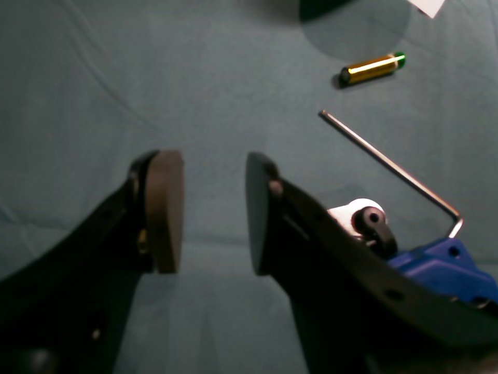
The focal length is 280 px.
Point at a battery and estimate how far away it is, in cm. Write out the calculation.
Position in the image: (376, 68)
Edge pixels: (338, 78), (405, 59)
Size in the image = √((405 - 338)² + (78 - 59)²) = 70 px
True size ≈ 5.7 cm
Distance from the camera = focal length × true size / size in the image = 280 × 5.7 / 70 = 22.8 cm
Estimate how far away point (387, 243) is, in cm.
19.3
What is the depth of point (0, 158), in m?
0.224
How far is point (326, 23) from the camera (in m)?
0.247
